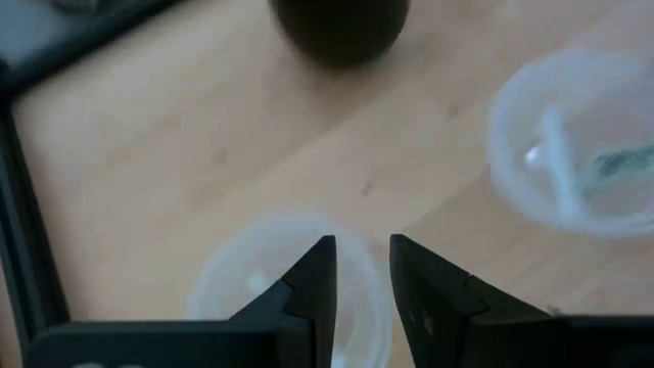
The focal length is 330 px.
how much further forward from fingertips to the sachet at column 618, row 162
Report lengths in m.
0.112 m
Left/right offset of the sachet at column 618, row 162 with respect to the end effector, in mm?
right: 179 mm
